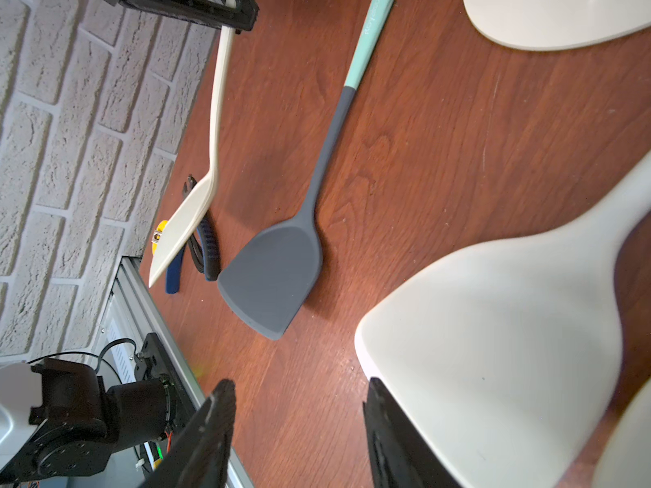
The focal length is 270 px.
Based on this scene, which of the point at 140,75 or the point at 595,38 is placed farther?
the point at 140,75

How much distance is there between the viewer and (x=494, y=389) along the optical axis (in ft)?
0.436

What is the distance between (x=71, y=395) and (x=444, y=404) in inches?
12.48

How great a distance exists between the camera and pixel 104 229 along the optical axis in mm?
465

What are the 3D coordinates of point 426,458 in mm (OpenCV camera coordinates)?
(22, 45, 65)

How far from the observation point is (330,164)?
0.795 feet

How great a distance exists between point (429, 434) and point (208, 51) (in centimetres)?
59.6

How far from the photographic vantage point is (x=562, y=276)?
0.454 ft

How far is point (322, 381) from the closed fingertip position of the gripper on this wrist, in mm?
129

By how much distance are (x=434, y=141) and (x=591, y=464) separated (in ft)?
0.567

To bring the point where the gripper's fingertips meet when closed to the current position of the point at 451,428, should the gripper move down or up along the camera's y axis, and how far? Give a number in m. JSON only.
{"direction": "down", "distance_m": 0.026}

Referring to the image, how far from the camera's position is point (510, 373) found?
0.441 feet

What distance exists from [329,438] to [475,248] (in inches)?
6.30

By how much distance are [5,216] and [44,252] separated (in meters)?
0.073

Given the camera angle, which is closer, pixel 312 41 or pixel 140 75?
pixel 312 41

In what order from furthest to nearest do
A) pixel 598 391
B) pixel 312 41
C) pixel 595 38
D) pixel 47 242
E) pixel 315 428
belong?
1. pixel 47 242
2. pixel 312 41
3. pixel 315 428
4. pixel 595 38
5. pixel 598 391

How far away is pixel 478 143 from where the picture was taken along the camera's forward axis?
17.9 cm

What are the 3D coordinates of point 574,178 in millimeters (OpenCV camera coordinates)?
(126, -31, 152)

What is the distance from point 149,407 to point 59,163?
37.2 cm

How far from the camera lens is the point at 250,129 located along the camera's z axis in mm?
319

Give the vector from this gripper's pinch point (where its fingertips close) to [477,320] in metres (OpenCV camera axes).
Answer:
(0.086, -0.013, 0.053)

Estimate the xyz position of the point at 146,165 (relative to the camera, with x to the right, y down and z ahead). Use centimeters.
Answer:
(-33.1, -13.5, 47.4)

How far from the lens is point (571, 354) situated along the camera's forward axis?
12.9 centimetres

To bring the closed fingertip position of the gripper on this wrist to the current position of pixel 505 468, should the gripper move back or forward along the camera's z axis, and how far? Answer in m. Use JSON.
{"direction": "forward", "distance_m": 0.023}

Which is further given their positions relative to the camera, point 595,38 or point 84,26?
point 84,26

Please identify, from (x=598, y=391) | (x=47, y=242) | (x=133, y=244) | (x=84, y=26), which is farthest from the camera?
(x=133, y=244)

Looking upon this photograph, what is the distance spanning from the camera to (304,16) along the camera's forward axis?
294 mm
